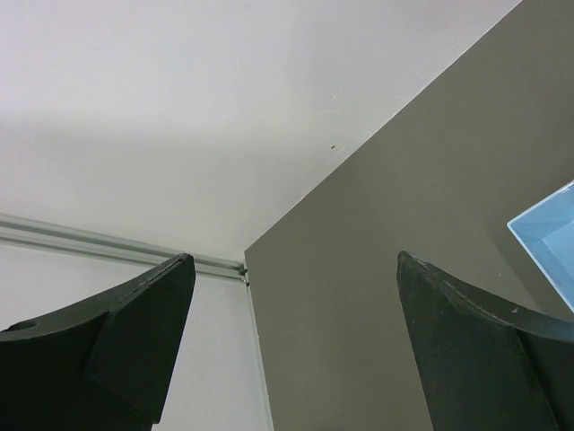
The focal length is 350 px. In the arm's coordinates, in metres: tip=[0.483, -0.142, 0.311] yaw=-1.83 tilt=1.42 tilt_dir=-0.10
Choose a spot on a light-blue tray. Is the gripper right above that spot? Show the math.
Light-blue tray: pixel (543, 228)
Going straight down, the gripper lands at: (524, 333)
Gap right in the picture ≈ 0.048 m
Gap up in the picture ≈ 0.078 m
Picture right, in the arm's axes = (cos(yaw), sin(yaw)) = (cos(-1.83), sin(-1.83)) = (-0.256, -0.967)
Picture up, in the arm's axes = (-sin(yaw), cos(yaw)) = (0.967, -0.256)
Move = gap right × picture right + gap up × picture up = 0.048 × (-0.256, -0.967) + 0.078 × (0.967, -0.256) = (0.063, -0.066) m
New position = tip + move = (0.483, -0.142) + (0.063, -0.066) = (0.546, -0.208) m
Length of the move = √(0.063² + (-0.066)²) = 0.091 m
Lined up (within 0.02 m)? 0.091 ≥ 0.02, so no
